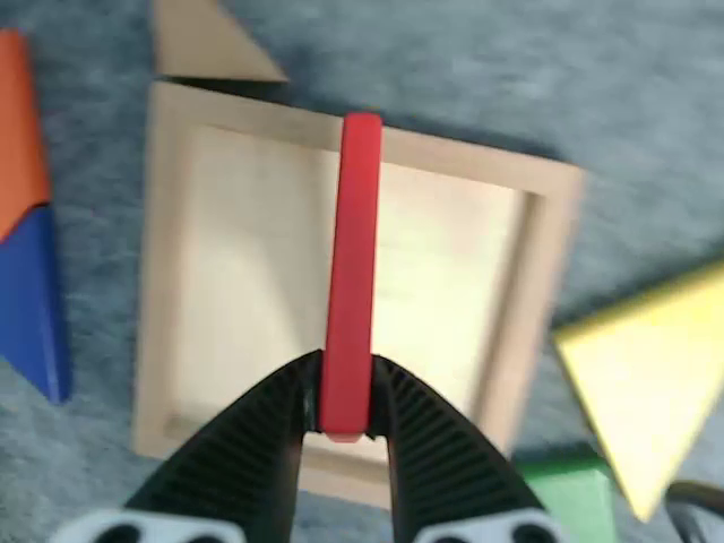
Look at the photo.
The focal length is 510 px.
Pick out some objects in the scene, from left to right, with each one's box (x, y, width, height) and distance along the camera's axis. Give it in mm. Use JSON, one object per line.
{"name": "blue block", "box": [0, 206, 71, 197], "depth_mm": 166}
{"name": "orange block", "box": [0, 31, 51, 211], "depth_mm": 155}
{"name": "wooden tray", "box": [135, 83, 445, 423], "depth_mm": 155}
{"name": "tan triangular block", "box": [154, 0, 132, 81], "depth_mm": 143}
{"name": "green block", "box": [516, 458, 102, 85], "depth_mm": 166}
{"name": "yellow triangular block", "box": [554, 264, 170, 256], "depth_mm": 152}

